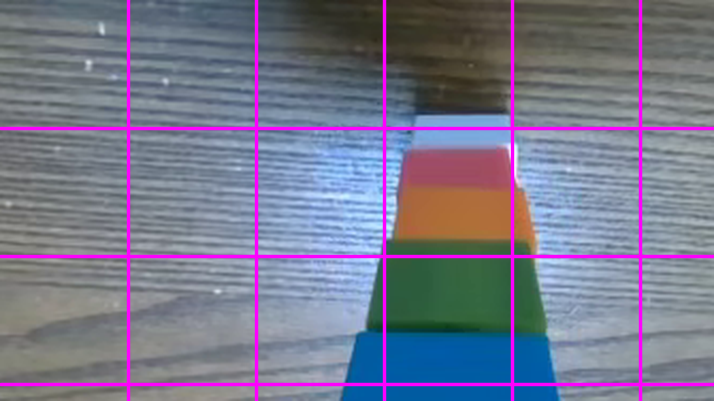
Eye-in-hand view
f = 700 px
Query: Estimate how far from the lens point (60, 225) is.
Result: 21.8 cm
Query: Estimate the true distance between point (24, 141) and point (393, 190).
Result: 10.4 cm
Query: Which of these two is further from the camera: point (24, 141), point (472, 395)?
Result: point (24, 141)
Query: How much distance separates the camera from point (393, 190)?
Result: 20.3 cm
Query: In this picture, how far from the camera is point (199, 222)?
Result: 21.3 cm
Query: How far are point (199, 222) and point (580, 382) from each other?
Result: 13.1 cm
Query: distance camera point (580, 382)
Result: 21.9 cm
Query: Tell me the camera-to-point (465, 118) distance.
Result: 18.6 cm
